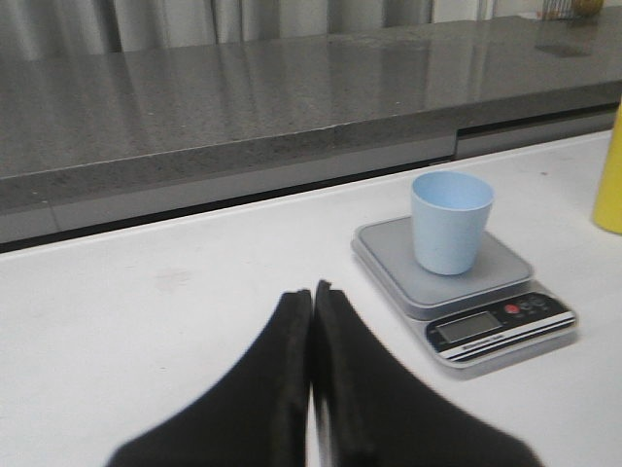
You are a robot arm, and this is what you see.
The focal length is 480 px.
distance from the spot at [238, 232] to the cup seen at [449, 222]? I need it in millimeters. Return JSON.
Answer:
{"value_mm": 281}
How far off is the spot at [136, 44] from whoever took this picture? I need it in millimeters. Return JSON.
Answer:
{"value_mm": 1074}
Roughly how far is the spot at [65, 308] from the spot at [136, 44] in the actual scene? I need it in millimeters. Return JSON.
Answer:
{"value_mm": 762}
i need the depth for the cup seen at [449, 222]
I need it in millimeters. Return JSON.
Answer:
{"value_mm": 429}
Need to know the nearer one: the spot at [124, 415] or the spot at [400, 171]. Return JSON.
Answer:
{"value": "spot at [124, 415]"}
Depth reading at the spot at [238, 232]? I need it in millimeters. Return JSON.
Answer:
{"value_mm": 607}
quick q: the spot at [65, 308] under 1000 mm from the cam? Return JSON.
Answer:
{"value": true}
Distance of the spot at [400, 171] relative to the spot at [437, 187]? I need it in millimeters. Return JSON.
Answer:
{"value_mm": 269}
